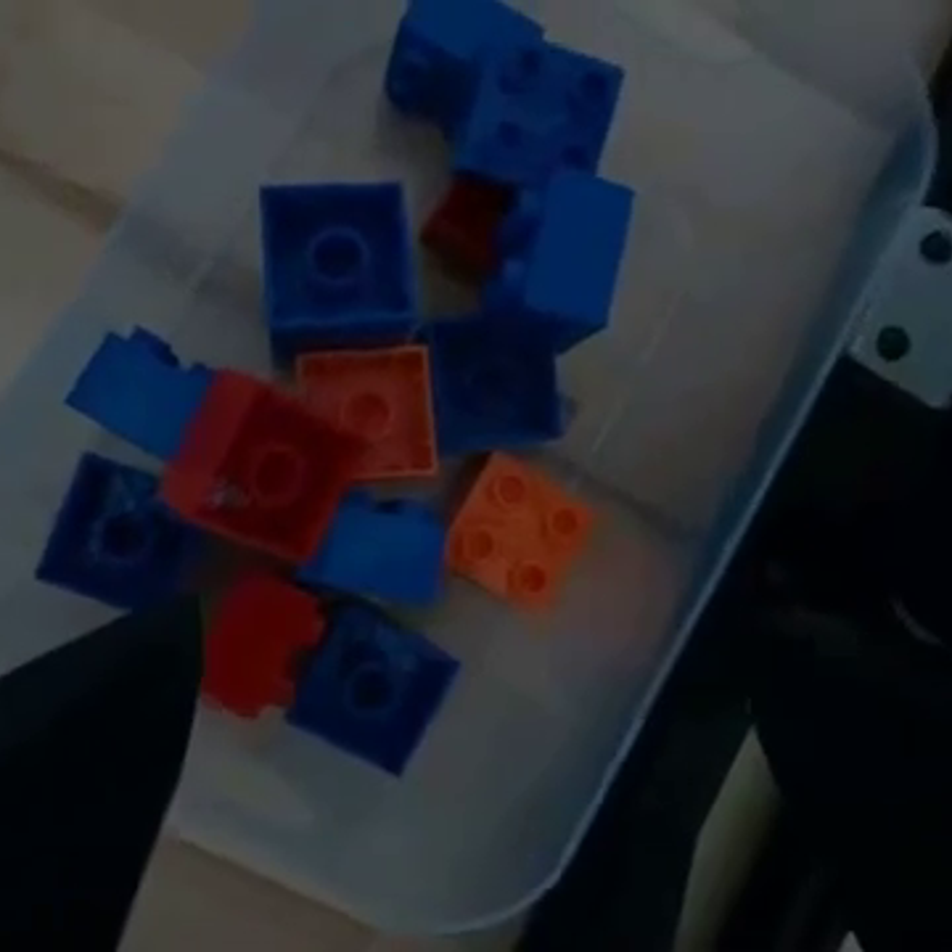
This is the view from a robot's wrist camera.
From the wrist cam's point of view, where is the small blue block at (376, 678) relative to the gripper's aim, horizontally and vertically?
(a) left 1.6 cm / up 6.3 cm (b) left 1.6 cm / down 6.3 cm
b
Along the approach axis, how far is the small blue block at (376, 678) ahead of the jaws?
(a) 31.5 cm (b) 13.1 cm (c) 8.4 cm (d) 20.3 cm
c
